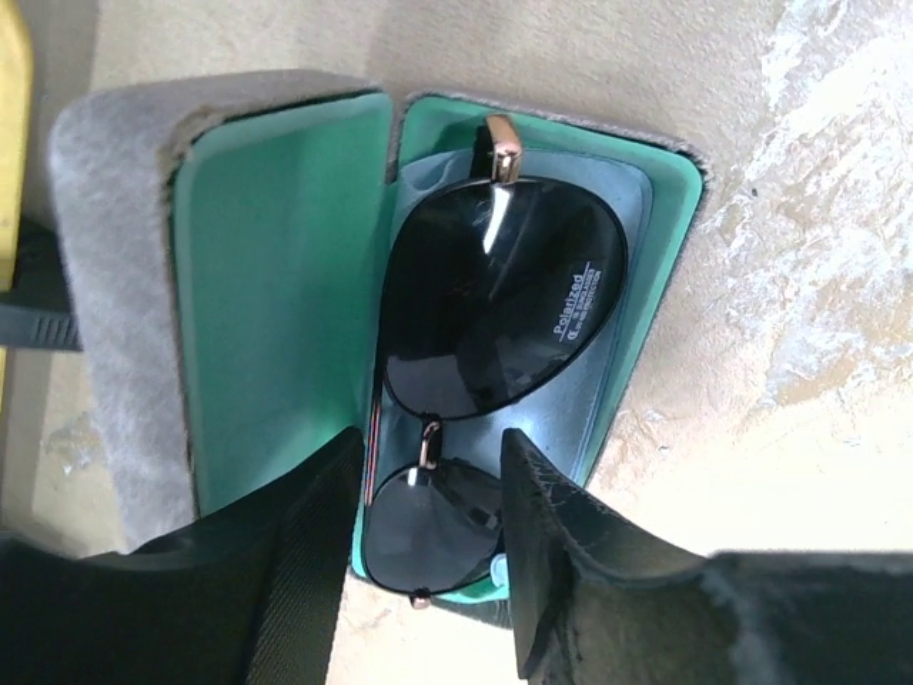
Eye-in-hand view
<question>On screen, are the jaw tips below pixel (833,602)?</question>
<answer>No.</answer>
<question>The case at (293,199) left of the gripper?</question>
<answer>Yes.</answer>
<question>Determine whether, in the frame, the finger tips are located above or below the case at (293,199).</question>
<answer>Below.</answer>
